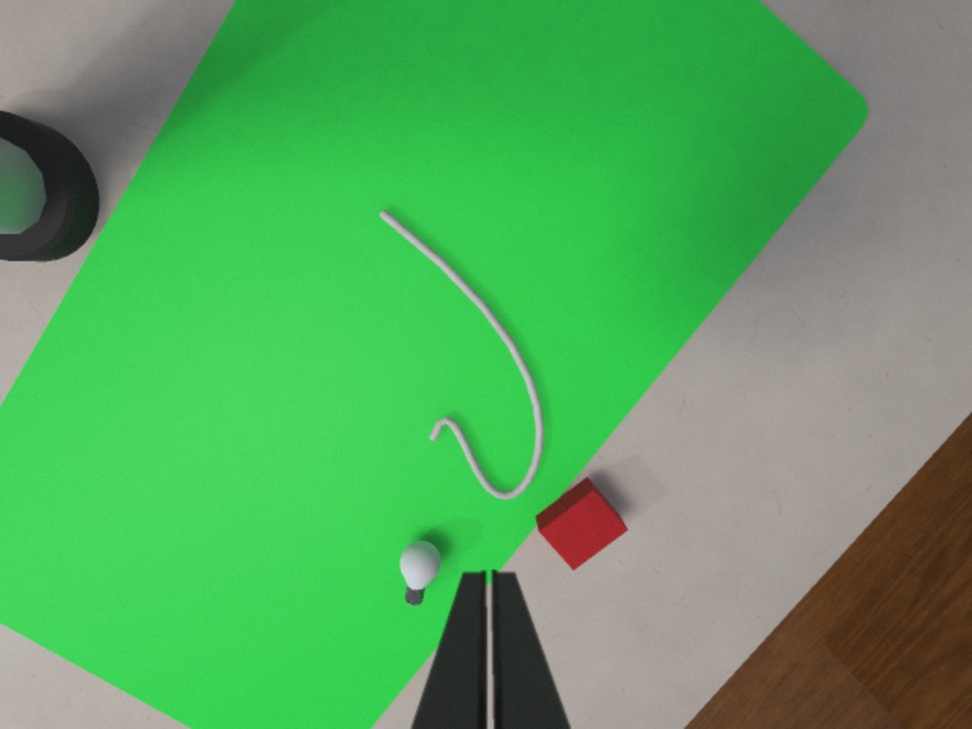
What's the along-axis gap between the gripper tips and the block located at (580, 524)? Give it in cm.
21.1 centimetres forward.

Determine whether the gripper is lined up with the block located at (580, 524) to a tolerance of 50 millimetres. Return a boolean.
False

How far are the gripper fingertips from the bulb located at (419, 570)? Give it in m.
approx 0.246 metres

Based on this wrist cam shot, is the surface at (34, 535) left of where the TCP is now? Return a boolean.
True

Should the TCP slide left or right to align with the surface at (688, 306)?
Right for the surface at (688, 306).

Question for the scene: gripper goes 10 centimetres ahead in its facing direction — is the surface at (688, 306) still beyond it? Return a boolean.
True

